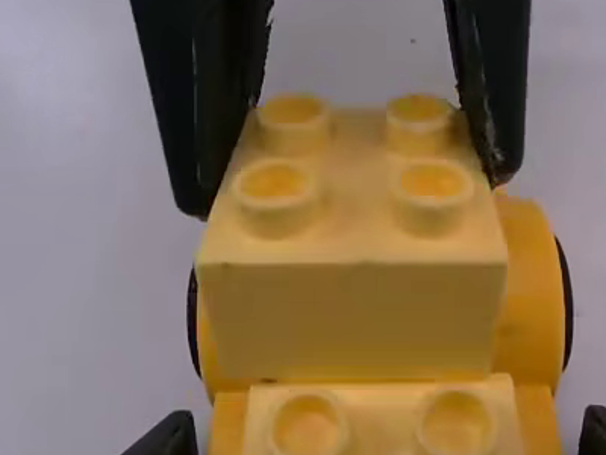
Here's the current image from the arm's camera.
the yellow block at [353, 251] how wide about 3.3 centimeters
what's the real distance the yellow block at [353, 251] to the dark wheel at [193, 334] about 4.2 centimeters
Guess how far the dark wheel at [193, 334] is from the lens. about 9.3 centimeters
